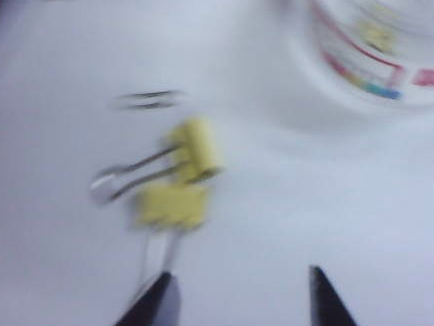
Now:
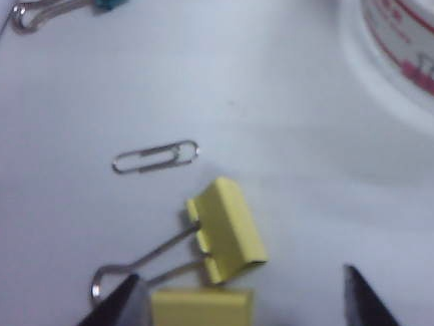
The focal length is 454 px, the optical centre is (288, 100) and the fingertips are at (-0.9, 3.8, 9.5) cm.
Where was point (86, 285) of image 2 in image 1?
[88, 182]
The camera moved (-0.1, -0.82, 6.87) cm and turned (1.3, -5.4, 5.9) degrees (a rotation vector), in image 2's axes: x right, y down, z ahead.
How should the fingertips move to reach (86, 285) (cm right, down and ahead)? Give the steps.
Same point in image 1: (88, 182)
Lens distortion: small
With the camera's turn undone = (88, 182) rotated by (-1.3, 5.4, -5.9) degrees = (146, 207)
Disparity in y = 207 - 285 = -78 px
Pixels from centre = 207 - 100 = 107 px
Depth = (focal length × move down - pixels from centre × move ahead) / disparity = (454 × (-0.82) - 107 × 6.87) / (-78) = (-372.28 - 735.09) / (-78) = -1107.37 / (-78) = 14.2 cm
Right of the camera = (x - centre x) × depth / focal length = (86 - 288) × 14.2 / 454 = -6.3 cm
Down from the camera = (y - centre y) × depth / focal length = (285 - 100) × 14.2 / 454 = 5.8 cm
Offset = (right, down, depth) - fingertips = (-6.3, 5.8, 14.2) - (-0.9, 3.8, 9.5) = (-5.4, 2.0, 4.7) cm
Between the fingers? no
